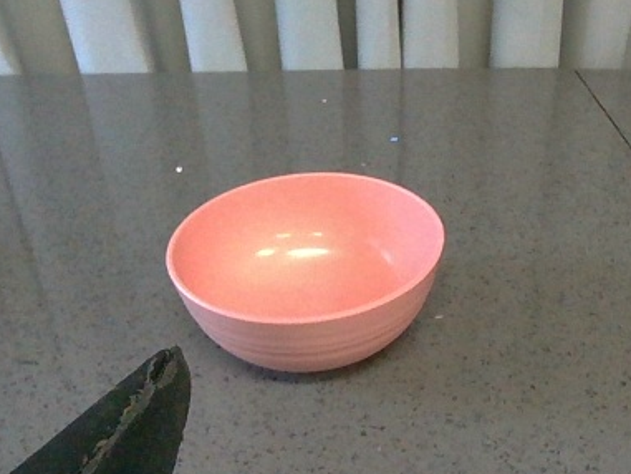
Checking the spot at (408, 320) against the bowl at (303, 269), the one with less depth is the spot at (408, 320).
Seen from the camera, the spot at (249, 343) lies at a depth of 29.7 cm.
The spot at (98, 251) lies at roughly 43.6 cm from the camera.
